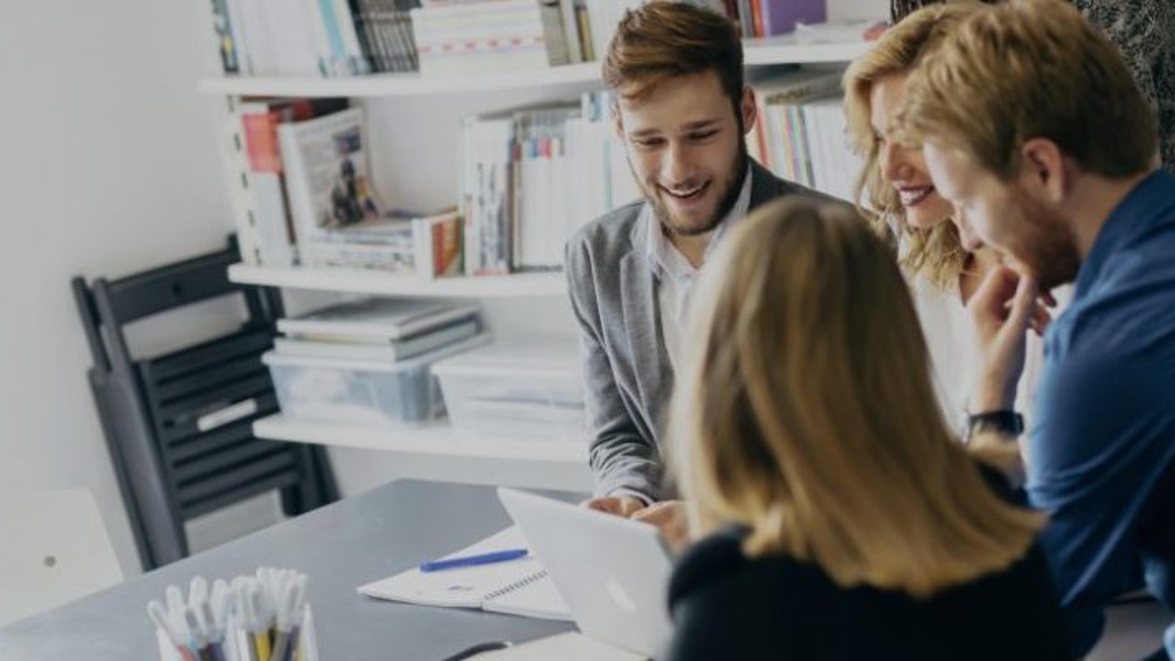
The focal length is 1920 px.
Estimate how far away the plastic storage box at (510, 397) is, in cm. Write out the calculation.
Opposite edges: (432, 373), (585, 376)
Real span ≈ 29.7 cm
Span in the image = √((585 - 432)² + (376 - 373)²) = 153 px
Depth = focal length × real span / span in the image = 1920 × 29.7 / 153 = 372.7 cm
